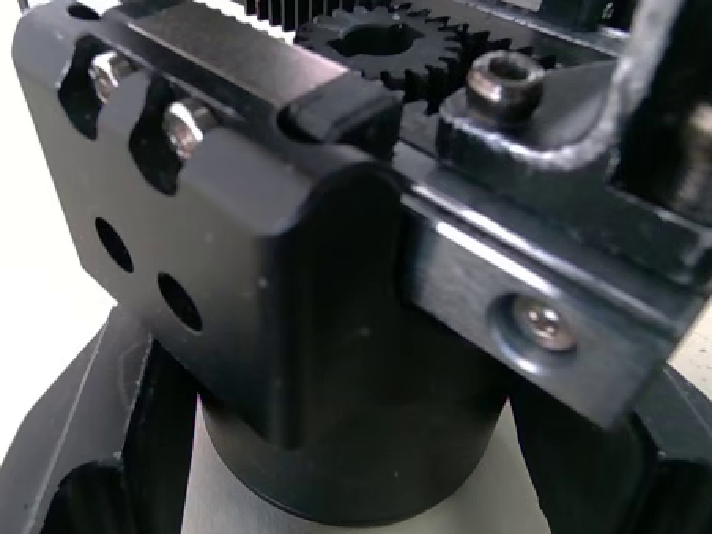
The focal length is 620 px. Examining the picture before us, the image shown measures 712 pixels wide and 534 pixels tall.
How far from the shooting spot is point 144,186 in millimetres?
51

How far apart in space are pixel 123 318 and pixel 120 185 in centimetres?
2.2

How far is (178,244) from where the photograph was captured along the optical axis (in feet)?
0.169

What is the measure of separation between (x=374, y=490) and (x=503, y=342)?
0.126ft

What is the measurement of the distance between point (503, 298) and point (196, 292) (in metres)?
0.026

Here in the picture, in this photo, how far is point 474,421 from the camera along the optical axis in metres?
0.078

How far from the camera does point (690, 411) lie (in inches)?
2.62

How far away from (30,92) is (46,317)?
0.214ft

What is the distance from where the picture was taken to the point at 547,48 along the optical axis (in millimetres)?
62

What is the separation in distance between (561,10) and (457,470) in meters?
0.059

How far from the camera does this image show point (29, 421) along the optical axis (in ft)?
0.191

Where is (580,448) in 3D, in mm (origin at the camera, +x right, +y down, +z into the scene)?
(25, 20, 73)

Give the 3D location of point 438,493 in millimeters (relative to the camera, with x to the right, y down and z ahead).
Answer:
(11, 32, 89)

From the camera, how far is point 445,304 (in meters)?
0.052

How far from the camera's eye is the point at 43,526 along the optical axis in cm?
5.0

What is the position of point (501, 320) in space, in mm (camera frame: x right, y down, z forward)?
(12, 4, 51)

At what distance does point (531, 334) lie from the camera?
5.0 cm
